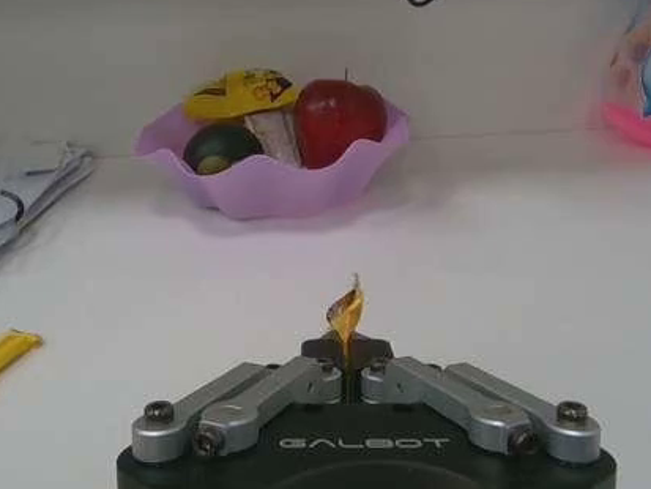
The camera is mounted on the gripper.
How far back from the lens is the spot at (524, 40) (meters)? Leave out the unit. 0.579
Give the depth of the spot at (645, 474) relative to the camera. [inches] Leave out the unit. 9.4
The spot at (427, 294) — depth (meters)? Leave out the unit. 0.360
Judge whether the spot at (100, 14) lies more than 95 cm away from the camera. No
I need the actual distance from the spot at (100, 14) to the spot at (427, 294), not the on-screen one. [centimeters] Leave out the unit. 40.3
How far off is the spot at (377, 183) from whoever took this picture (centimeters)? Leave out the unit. 51.2
